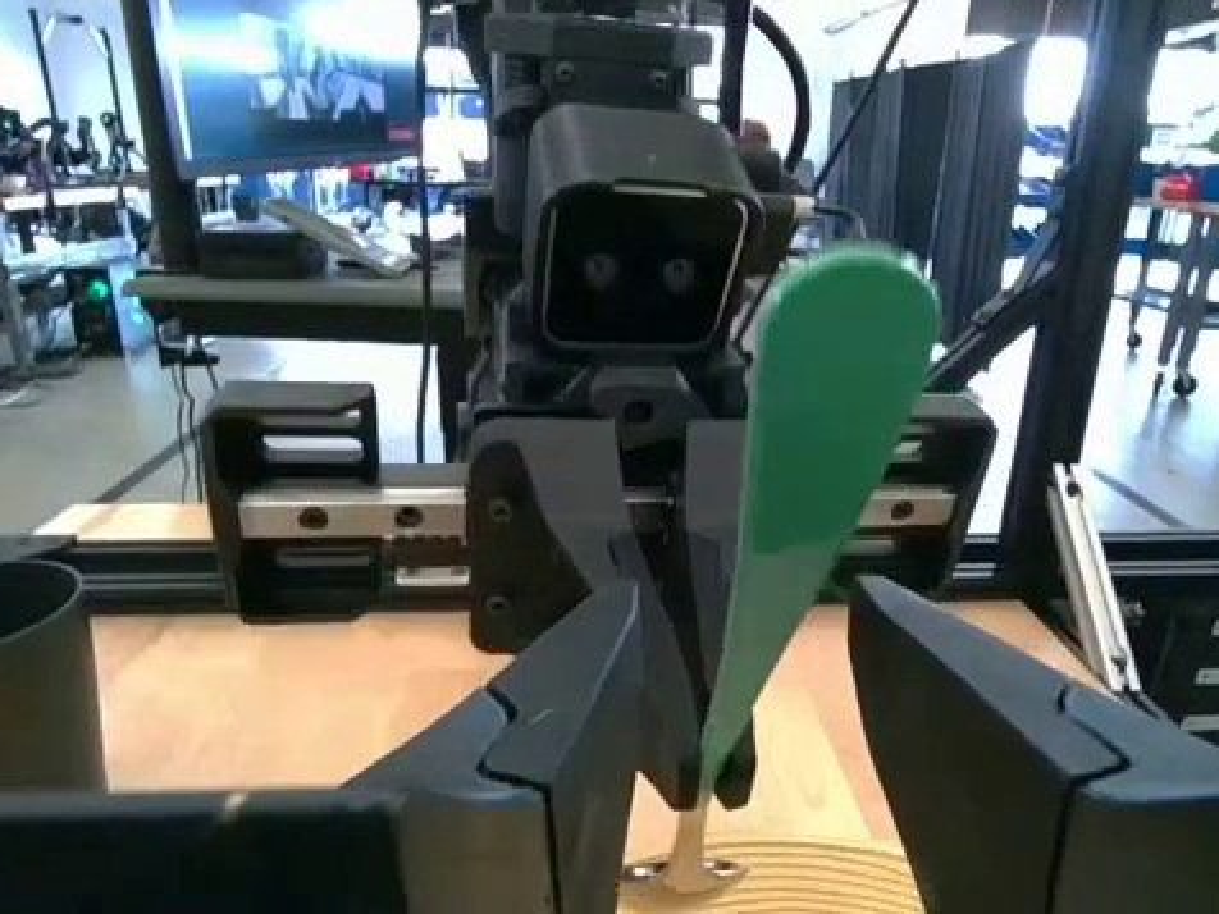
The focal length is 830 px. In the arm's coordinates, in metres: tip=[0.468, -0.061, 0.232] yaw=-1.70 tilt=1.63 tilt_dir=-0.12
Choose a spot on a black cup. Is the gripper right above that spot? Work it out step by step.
Black cup: pixel (26, 733)
Going straight down, the gripper lands at: (733, 686)
Offset right in the picture ≈ -0.238 m
Offset up in the picture ≈ 0.156 m (measured in the arm's xy plane; from this camera angle, the point appears below the landing spot)
Picture right, in the arm's axes = (cos(yaw), sin(yaw)) = (cos(-1.70), sin(-1.70)) = (-0.129, -0.992)
Picture up, in the arm's axes = (-sin(yaw), cos(yaw)) = (0.992, -0.129)
Move = offset right * picture right + offset up * picture up = -0.238 * (-0.129, -0.992) + 0.156 * (0.992, -0.129) = (0.185, 0.216) m
Target = tip + move = (0.468, -0.061) + (0.185, 0.216) = (0.653, 0.155) m
Length of the move = sqrt(0.185^2 + 0.216^2) = 0.284 m
Lined up (within 0.02 m)? 0.284 >= 0.02, so no
